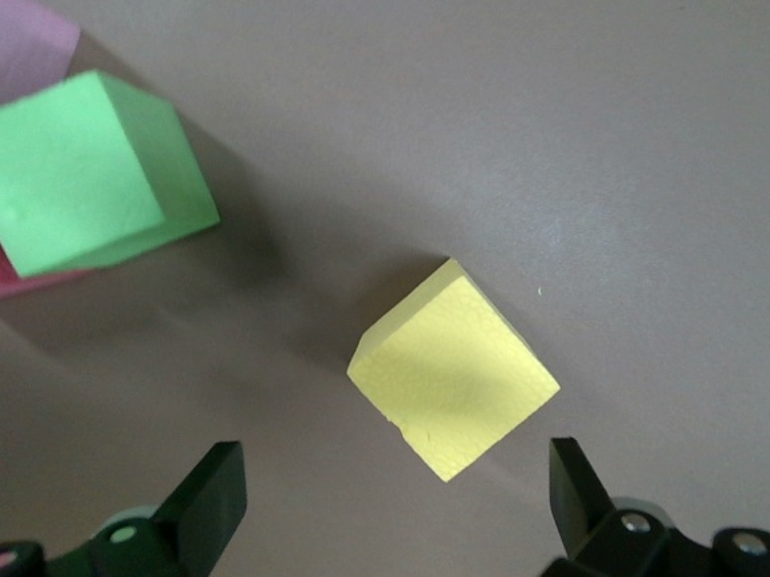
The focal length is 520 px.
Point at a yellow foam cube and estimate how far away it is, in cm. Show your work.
Pixel: (443, 365)
Edge pixels: (391, 421), (506, 323)
Apparent span = √((506 − 391)² + (421 − 323)²) = 151 px
True span ≈ 5.5 cm
Distance from the camera = focal length × true span ÷ apparent span = 520 × 5.5 ÷ 151 = 18.9 cm
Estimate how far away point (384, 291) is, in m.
0.252
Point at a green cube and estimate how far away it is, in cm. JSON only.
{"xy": [102, 184], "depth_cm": 18.5}
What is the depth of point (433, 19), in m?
0.240
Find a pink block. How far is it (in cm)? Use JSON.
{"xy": [36, 39], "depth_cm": 23.8}
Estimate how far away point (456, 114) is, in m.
0.244
